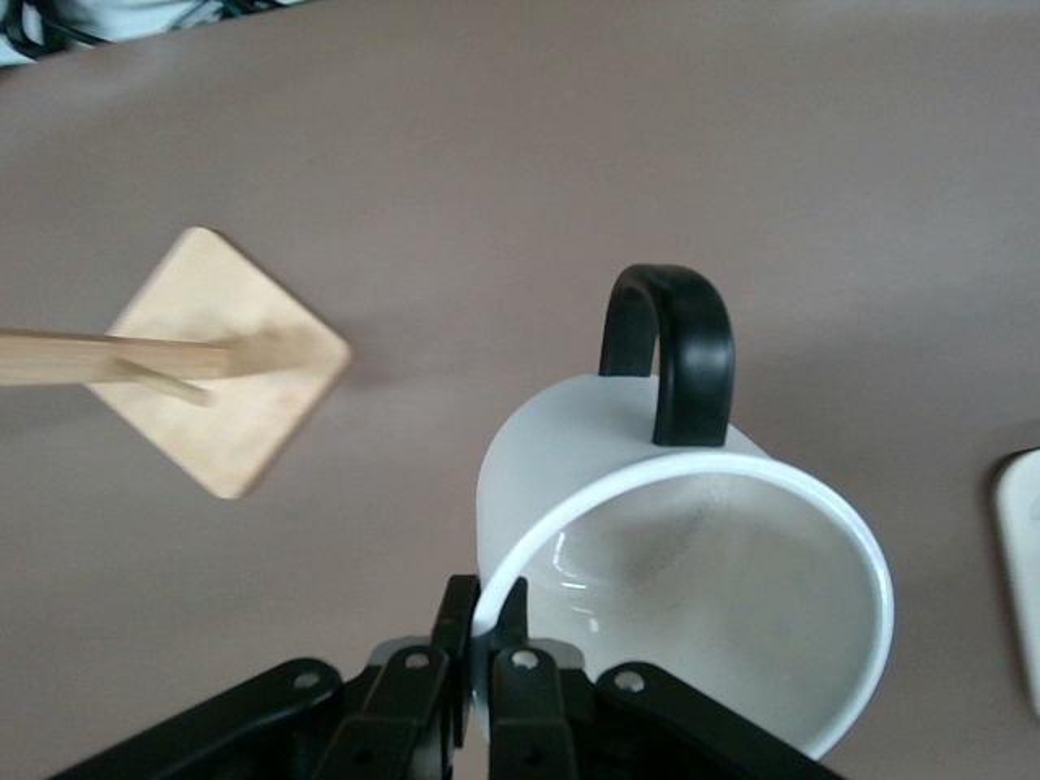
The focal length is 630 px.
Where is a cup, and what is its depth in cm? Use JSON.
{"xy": [673, 548], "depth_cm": 22.6}
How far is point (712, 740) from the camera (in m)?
0.096
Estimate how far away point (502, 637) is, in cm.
13.2
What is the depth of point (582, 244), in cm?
48.8
